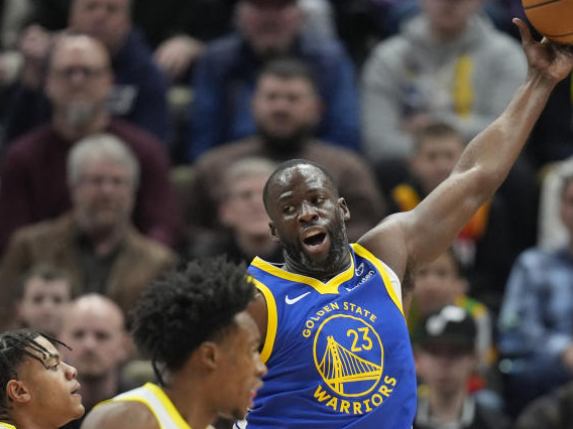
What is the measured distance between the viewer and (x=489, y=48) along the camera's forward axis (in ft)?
75.3

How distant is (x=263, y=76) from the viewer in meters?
21.5

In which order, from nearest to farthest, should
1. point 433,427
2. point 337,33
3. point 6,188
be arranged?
1. point 433,427
2. point 6,188
3. point 337,33

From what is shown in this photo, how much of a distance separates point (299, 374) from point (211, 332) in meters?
1.76

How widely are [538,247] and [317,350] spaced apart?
34.2 ft

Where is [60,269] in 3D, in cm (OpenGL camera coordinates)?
(-147, -36, -1970)

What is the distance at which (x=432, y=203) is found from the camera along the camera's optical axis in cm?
1277

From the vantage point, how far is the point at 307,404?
11546 mm

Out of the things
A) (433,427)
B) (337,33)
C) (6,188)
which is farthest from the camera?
(337,33)

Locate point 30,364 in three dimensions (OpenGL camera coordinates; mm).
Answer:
(-934, -547, -11056)

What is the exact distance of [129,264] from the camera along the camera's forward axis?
1958 centimetres

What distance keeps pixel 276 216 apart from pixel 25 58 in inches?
453

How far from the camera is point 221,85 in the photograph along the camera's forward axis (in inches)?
904

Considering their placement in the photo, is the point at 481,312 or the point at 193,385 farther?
the point at 481,312

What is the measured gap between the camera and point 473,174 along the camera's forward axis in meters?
12.9

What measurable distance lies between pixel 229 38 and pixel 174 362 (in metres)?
13.6

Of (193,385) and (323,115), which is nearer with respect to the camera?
(193,385)

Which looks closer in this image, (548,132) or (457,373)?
(457,373)

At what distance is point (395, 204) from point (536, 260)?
1.51 meters

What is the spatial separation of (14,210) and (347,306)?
32.8 feet

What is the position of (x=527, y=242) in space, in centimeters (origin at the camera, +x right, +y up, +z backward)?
(176, -20, -2216)

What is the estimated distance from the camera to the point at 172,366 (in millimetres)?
9873

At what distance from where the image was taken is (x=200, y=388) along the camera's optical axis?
982 centimetres
